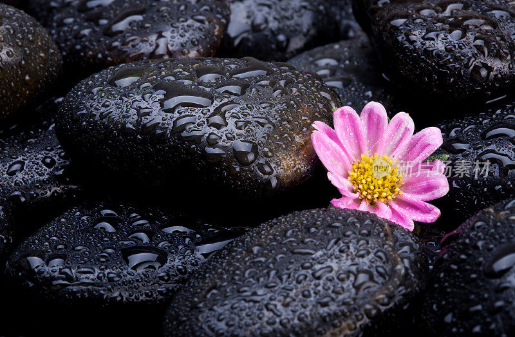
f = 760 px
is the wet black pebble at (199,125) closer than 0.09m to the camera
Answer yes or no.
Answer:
no
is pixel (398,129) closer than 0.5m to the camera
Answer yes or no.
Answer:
yes
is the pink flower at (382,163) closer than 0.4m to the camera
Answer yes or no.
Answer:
yes
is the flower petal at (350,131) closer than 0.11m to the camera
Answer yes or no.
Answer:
no
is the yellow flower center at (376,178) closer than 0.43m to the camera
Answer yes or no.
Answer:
yes
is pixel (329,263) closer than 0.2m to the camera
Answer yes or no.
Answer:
yes
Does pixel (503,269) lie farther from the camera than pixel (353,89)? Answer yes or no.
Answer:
no
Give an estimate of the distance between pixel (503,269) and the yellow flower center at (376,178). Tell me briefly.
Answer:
Going straight from pixel (503,269) to the yellow flower center at (376,178) covers 0.046m.
